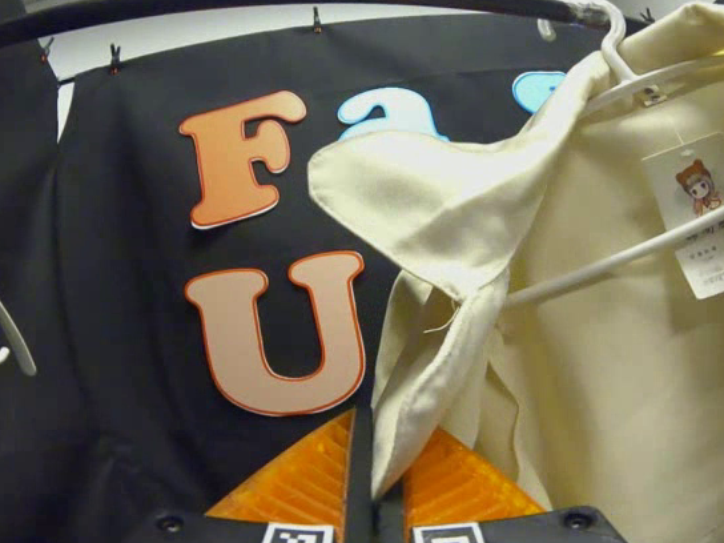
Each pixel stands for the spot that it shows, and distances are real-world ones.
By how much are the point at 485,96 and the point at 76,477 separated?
1198 millimetres

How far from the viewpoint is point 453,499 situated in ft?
0.30

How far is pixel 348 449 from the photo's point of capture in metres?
0.12

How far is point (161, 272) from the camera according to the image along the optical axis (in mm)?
776

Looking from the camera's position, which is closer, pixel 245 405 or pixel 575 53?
pixel 245 405

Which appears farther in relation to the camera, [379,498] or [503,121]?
[503,121]

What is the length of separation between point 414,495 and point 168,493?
837 mm

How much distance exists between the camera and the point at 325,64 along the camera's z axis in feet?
2.95

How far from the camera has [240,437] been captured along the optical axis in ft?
2.34

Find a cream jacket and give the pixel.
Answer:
(723,354)

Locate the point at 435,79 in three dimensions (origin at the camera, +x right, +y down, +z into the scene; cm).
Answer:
(16.7, -48.8, 85.8)

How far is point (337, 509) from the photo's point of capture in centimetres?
8.7

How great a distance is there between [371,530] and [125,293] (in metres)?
0.83

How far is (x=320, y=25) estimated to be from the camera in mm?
952

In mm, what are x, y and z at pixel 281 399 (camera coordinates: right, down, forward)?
(-140, 258, 708)

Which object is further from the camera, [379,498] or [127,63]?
[127,63]

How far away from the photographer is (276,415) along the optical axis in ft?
2.31

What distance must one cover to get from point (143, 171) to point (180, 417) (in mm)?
586
